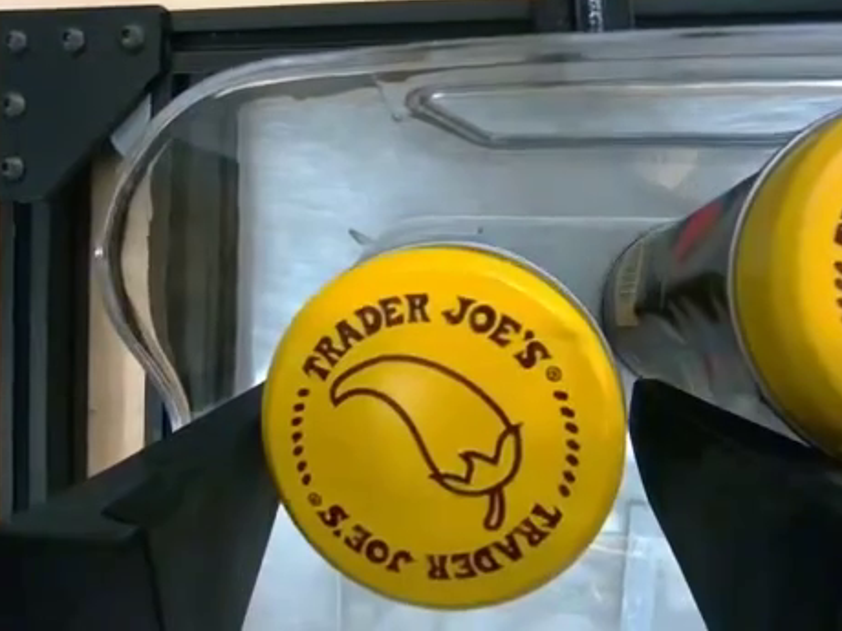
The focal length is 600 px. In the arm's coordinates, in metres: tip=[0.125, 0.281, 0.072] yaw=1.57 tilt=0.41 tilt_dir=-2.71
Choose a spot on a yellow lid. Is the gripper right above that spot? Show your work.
Yellow lid: at (442, 408)
Where the gripper would land: (467, 410)
Offset right in the image: about 0.000 m
Offset up in the image: about 0.006 m
Image right, in the arm's axes = (cos(yaw), sin(yaw)) = (cos(1.57), sin(1.57)) = (0.001, 1.000)
Image up, in the arm's axes = (-sin(yaw), cos(yaw)) = (-1.000, 0.001)
Move = offset right * image right + offset up * image up = 0.000 * (0.001, 1.000) + 0.006 * (-1.000, 0.001) = (-0.006, 0.000) m
New position = tip + move = (0.125, 0.281) + (-0.006, 0.000) = (0.119, 0.281) m
Distance to move = sqrt((-0.006)^2 + 0.000^2) = 0.006 m
Lined up (within 0.02 m)? 0.006 < 0.02, so yes
